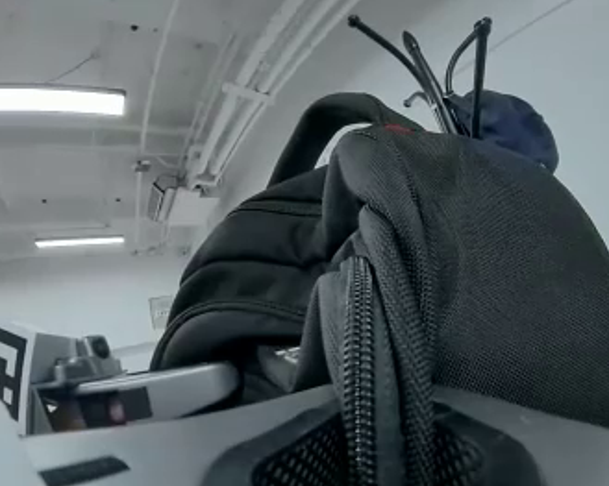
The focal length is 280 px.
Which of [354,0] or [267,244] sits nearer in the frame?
[267,244]

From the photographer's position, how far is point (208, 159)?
2.49 m

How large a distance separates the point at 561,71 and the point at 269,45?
147.7 cm

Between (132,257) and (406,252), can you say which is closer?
(406,252)

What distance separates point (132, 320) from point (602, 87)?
228.52 inches

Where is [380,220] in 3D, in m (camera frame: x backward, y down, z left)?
(-0.103, -0.009, -0.028)

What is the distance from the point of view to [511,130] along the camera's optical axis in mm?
308

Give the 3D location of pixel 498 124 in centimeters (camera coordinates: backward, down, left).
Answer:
(-31.8, -17.7, -26.7)

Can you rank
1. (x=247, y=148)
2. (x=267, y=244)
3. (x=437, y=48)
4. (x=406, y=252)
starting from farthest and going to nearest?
(x=247, y=148) > (x=437, y=48) > (x=267, y=244) > (x=406, y=252)

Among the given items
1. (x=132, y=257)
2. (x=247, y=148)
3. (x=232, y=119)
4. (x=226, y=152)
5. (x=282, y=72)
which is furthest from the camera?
(x=132, y=257)

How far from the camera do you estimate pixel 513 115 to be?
308mm

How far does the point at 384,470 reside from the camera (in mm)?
64

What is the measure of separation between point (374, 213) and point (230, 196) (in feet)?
12.15

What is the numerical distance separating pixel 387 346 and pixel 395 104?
1625 mm

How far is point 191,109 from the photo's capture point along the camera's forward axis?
282.0 cm

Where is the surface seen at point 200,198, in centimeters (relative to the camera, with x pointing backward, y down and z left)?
(-328.8, -50.4, 120.3)

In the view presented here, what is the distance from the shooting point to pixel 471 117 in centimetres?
35.4

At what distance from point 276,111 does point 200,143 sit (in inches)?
32.14

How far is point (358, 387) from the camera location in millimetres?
76

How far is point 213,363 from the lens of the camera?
0.16 meters

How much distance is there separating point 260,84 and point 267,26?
1.512 feet

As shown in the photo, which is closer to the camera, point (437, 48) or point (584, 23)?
point (584, 23)

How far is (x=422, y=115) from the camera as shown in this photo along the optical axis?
125.9cm
